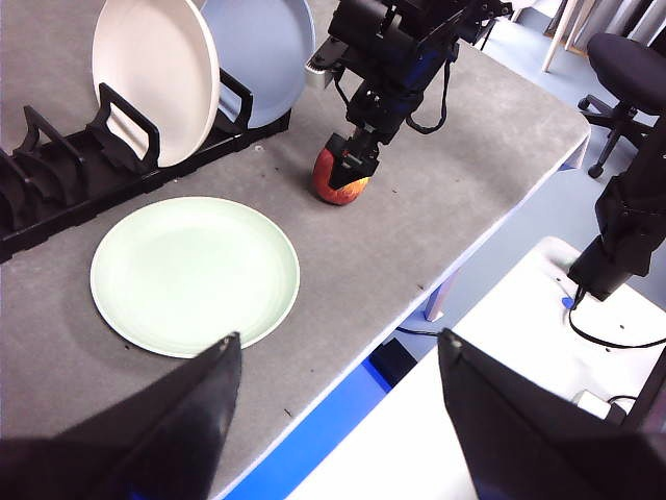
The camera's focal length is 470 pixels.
<question>Pulling the plate at pixel 195,270 toward the side edge of the photo it's closest to: right or left?</question>
<answer>left</answer>
<question>In the camera image, if the gripper moves a little to the left, is it moving toward or away from the white platform at pixel 403,453?</question>
<answer>away from</answer>
